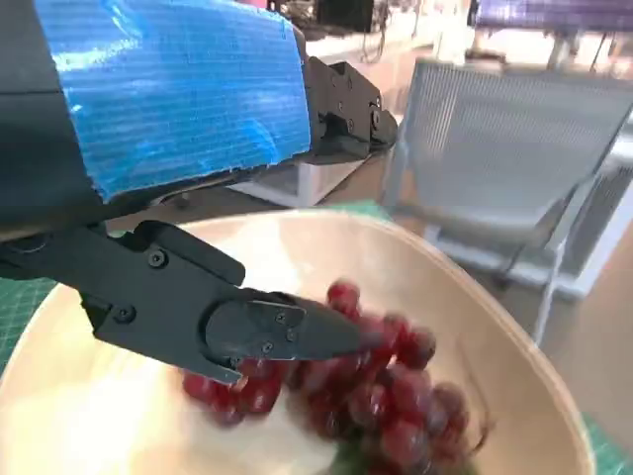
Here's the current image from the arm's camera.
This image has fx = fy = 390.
the point at x=470, y=143 vs the point at x=350, y=223 closest: The point at x=350, y=223.
the point at x=374, y=273 camera distance: 279 mm.
the point at x=347, y=447 depth value: 195 mm.
estimated depth of the point at x=344, y=252: 284 mm.
real distance the point at x=417, y=286 to the point at x=374, y=273: 33 mm.
